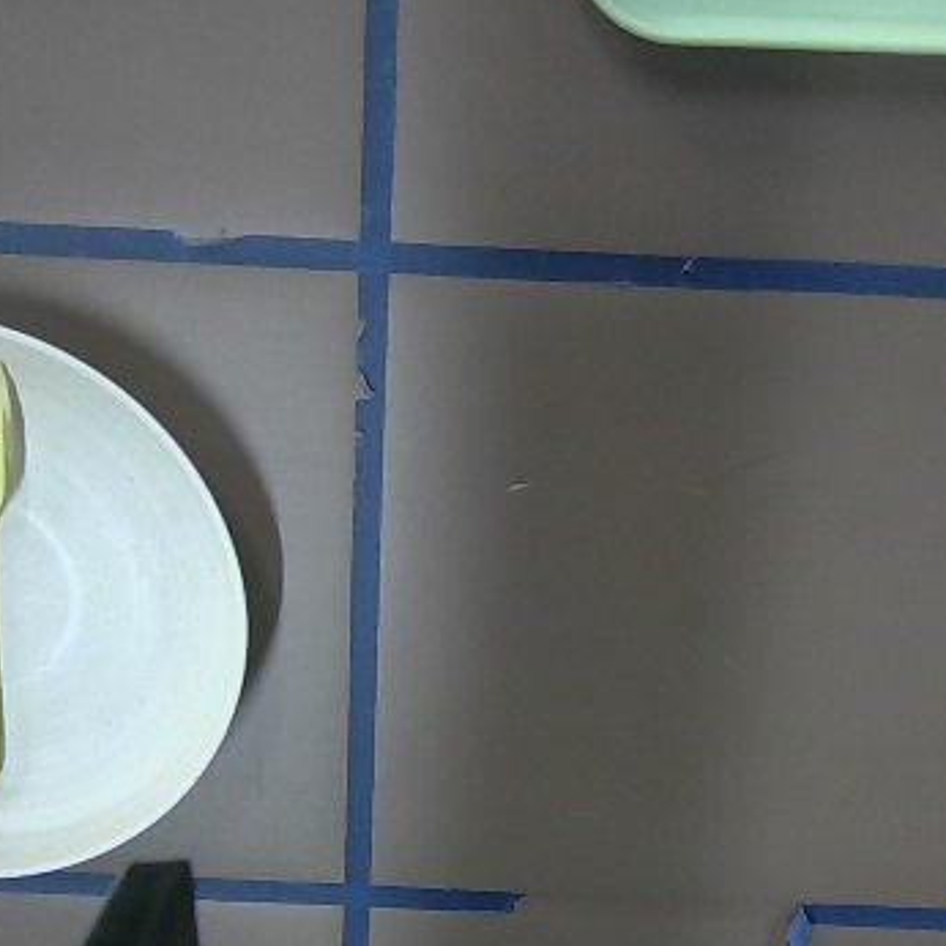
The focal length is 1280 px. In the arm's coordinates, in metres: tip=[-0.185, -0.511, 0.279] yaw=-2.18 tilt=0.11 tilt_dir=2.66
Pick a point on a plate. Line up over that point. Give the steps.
Plate: at (118, 583)
Where the gripper would land: (523, 431)
Gap right in the image ≈ -0.142 m
Gap up in the image ≈ -0.050 m
Image right, in the arm's axes = (cos(yaw), sin(yaw)) = (cos(-2.18), sin(-2.18)) = (-0.572, -0.820)
Image up, in the arm's axes = (-sin(yaw), cos(yaw)) = (0.820, -0.572)
Move = gap right × image right + gap up × image up = -0.142 × (-0.572, -0.820) + (-0.050) × (0.820, -0.572) = (0.040, 0.145) m
Goal = tip + move = (-0.185, -0.511) + (0.040, 0.145) = (-0.145, -0.366) m
Length of the move = √(0.040² + 0.145²) = 0.150 m
Lined up before moving (within 0.02 m)? 0.150 ≥ 0.02, so no
